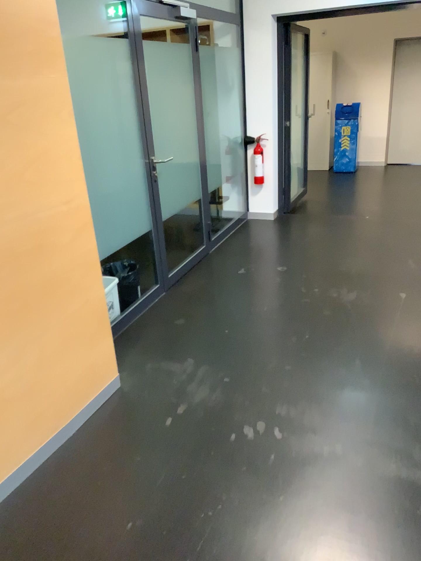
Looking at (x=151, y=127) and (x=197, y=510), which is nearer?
(x=197, y=510)

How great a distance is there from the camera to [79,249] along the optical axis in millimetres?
2131

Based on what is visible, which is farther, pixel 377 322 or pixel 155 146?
pixel 155 146

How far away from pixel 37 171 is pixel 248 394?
4.78ft

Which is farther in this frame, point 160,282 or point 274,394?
point 160,282

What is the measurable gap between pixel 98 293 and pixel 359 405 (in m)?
1.38

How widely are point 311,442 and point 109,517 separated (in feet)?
2.92

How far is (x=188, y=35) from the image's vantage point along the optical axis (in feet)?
12.3

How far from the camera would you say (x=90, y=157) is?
271 centimetres

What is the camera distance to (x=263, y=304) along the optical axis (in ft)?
10.9

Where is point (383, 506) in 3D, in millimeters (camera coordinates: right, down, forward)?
(638, 849, 1714)

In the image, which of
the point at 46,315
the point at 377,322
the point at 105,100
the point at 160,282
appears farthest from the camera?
the point at 160,282

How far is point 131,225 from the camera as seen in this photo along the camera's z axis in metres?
3.18

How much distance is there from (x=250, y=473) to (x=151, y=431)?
52 cm

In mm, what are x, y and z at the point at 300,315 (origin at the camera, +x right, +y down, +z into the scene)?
(611, 277, 3148)

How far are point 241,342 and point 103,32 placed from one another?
6.52 ft

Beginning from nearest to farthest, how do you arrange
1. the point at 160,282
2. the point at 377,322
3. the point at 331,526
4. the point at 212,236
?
the point at 331,526
the point at 377,322
the point at 160,282
the point at 212,236

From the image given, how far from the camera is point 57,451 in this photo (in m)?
2.07

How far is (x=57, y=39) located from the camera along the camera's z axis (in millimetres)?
1850

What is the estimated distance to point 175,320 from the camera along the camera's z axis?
3205 millimetres

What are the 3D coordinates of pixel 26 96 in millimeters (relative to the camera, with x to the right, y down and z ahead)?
(-683, -664, 1745)

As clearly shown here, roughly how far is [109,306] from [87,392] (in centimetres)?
92

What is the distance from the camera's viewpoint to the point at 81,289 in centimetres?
217
